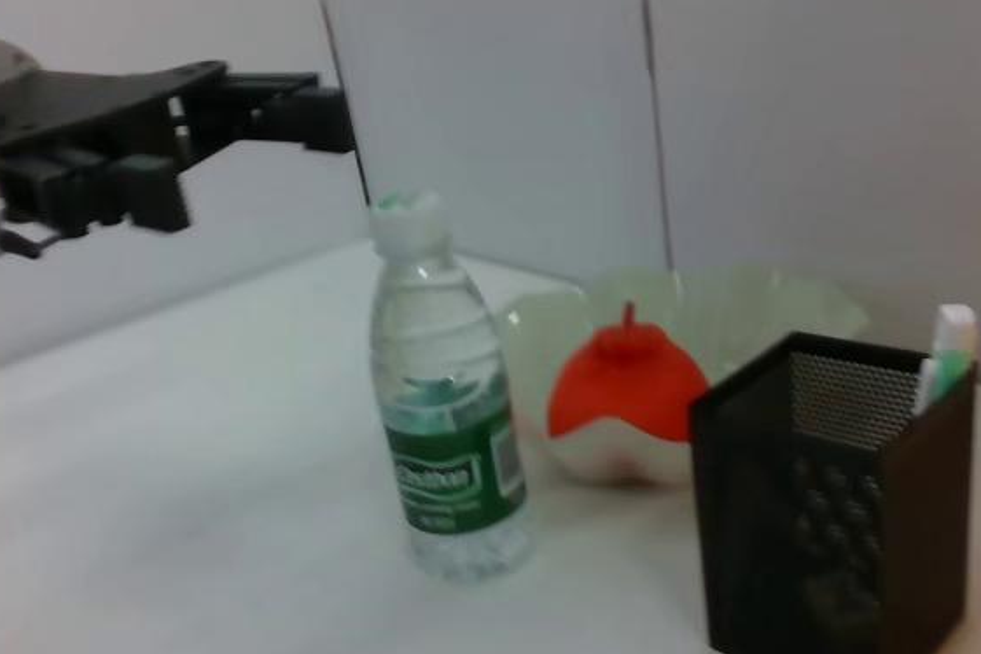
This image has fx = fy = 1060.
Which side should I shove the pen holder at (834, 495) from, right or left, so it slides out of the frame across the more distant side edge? right
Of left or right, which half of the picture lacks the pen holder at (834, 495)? left
